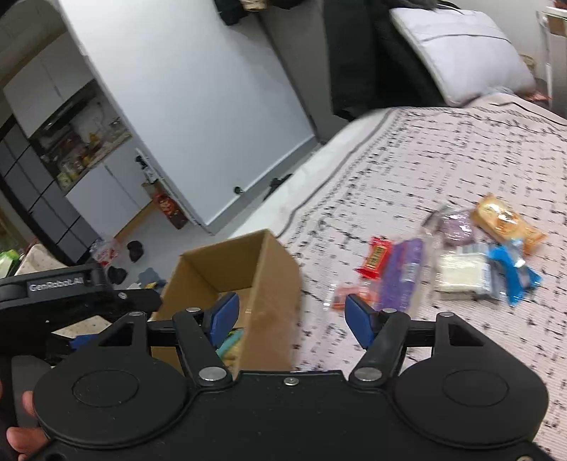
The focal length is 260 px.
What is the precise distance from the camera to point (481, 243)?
0.735 ft

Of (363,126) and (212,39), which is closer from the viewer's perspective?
(363,126)

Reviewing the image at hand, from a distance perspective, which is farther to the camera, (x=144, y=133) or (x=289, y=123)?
(x=289, y=123)

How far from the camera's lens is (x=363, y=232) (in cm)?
35.2

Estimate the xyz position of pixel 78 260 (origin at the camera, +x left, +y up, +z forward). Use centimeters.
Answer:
(240.0, -30.8, 226.5)

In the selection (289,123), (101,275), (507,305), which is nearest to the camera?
(101,275)

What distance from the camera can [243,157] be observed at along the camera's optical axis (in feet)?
4.69

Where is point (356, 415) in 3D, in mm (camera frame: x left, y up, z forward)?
(-13, -37, 43)

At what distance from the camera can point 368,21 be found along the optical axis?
1.396ft

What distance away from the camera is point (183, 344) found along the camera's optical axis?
0.07 m

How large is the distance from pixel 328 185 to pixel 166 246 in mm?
1497

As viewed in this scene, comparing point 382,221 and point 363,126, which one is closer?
point 382,221

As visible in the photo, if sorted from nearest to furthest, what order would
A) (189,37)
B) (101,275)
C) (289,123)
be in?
1. (101,275)
2. (189,37)
3. (289,123)

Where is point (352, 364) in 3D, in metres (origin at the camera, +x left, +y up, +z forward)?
(-0.060, -0.128, 0.232)

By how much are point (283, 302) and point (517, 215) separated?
0.921 ft

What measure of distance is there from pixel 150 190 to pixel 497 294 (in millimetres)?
2204

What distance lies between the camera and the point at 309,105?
1496mm

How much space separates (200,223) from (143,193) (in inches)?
45.16

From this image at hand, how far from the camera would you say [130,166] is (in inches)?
80.19

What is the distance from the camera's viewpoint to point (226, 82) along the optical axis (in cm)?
122.7

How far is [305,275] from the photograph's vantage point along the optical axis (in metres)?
0.36

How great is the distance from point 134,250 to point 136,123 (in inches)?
39.78

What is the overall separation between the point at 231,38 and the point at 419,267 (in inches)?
58.55
